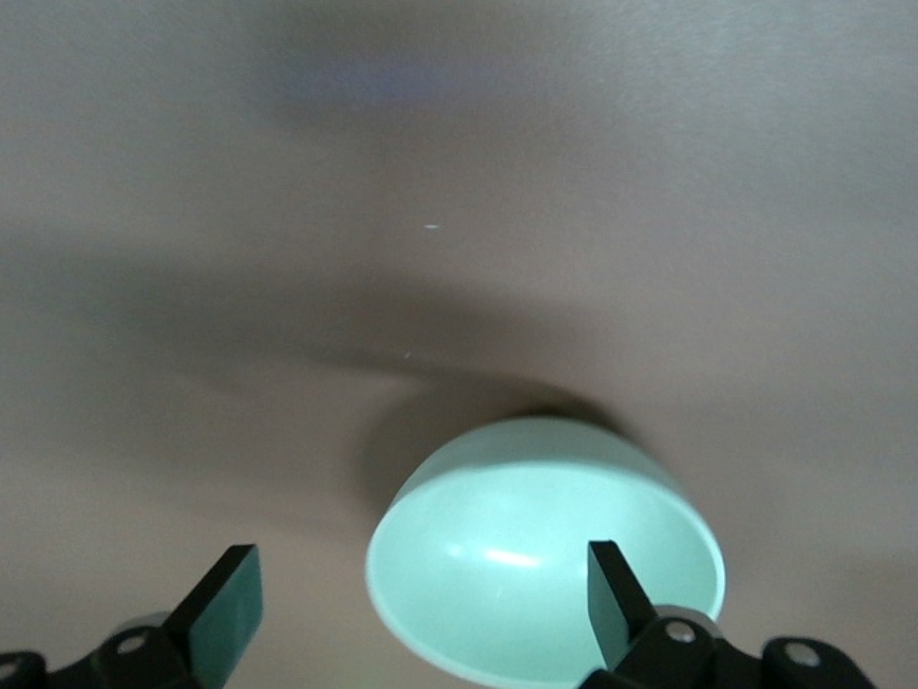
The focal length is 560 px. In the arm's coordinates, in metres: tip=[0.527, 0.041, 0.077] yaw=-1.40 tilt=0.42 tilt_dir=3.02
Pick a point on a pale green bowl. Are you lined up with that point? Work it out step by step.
Pale green bowl: pixel (545, 567)
Spot straight below the gripper: (461, 383)
Gap right in the picture ≈ 0.042 m
Gap up in the picture ≈ -0.097 m
Picture right, in the arm's axes = (cos(yaw), sin(yaw)) = (cos(-1.40), sin(-1.40)) = (0.170, -0.985)
Picture up, in the arm's axes = (-sin(yaw), cos(yaw)) = (0.985, 0.170)
Move = gap right × picture right + gap up × picture up = 0.042 × (0.170, -0.985) + (-0.097) × (0.985, 0.170) = (-0.088, -0.058) m
Target = tip + move = (0.527, 0.041) + (-0.088, -0.058) = (0.439, -0.017) m
Distance to move = √((-0.088)² + (-0.058)²) = 0.105 m
Lined up (within 0.02 m)? 0.105 ≥ 0.02, so no
